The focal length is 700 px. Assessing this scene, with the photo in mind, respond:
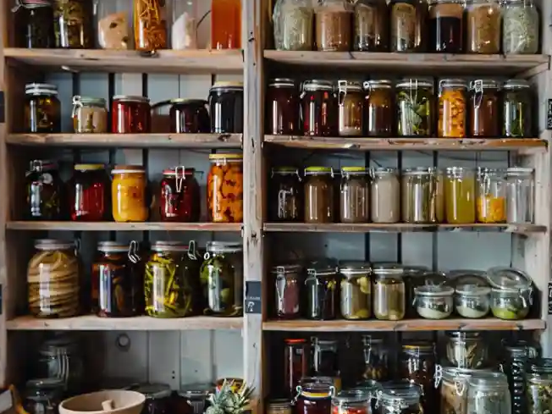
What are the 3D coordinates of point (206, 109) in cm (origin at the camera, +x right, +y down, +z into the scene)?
(-22, -31, 228)

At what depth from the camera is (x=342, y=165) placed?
2.42 metres

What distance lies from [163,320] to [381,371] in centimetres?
73

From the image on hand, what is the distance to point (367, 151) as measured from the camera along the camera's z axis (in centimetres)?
239

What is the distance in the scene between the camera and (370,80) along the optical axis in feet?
7.26

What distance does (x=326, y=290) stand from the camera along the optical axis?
219 cm

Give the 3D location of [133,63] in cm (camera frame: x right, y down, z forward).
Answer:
(-45, -45, 223)

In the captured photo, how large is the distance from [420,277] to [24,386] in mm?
1318

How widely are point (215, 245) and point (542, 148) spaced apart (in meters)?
1.07

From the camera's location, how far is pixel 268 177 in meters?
2.25

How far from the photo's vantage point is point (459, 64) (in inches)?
85.2

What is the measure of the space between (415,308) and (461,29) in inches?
35.5

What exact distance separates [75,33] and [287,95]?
683 mm

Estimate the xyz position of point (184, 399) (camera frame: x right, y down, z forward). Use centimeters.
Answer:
(-30, 63, 231)

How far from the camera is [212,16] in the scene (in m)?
2.24

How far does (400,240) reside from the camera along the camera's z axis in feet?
7.98

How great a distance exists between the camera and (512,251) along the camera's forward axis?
2429 mm

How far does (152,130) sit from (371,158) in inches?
29.8
